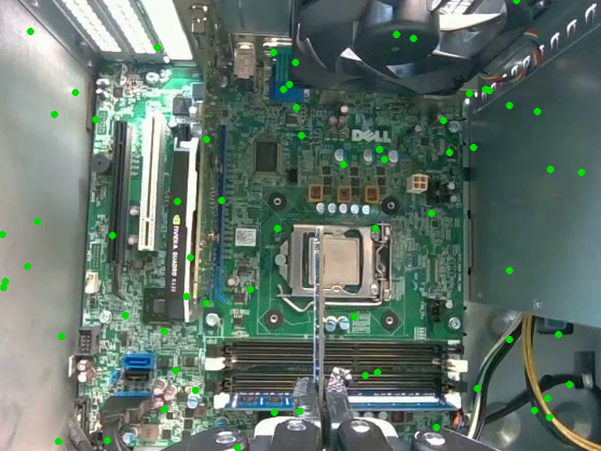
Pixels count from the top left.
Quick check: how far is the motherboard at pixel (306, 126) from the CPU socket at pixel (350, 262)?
Roughly 3.7 in

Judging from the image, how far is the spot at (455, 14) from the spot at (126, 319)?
Roughly 9.6 in

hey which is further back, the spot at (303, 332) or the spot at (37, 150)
The spot at (303, 332)

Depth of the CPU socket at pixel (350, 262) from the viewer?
Roughly 10.8 in

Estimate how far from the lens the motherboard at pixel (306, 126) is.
Roughly 11.2 in

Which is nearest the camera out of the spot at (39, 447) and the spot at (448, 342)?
The spot at (39, 447)

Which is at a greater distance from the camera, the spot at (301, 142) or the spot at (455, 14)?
The spot at (301, 142)

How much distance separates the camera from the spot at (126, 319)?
Roughly 10.4 in

